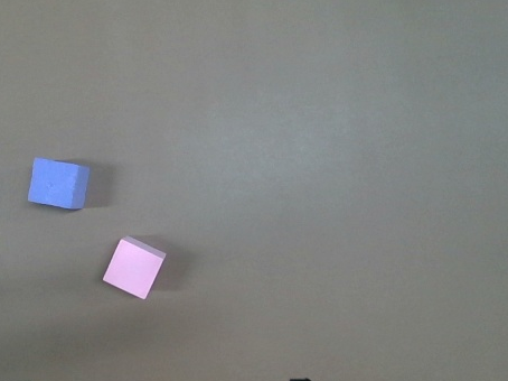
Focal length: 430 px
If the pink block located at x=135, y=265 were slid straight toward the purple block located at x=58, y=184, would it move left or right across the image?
left
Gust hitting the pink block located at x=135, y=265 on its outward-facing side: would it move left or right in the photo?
right
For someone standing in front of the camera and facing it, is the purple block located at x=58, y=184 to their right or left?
right
